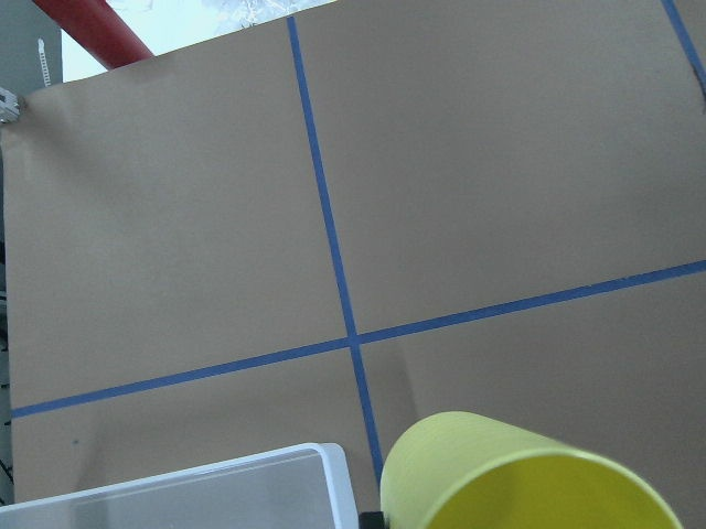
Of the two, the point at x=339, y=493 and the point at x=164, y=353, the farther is the point at x=164, y=353.
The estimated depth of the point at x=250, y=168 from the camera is 58 centimeters.
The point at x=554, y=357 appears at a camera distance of 48 centimeters.
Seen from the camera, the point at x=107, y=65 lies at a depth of 69 centimeters.
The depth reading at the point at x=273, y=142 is 58 centimeters.
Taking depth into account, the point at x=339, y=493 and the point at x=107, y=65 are 62 centimeters apart.
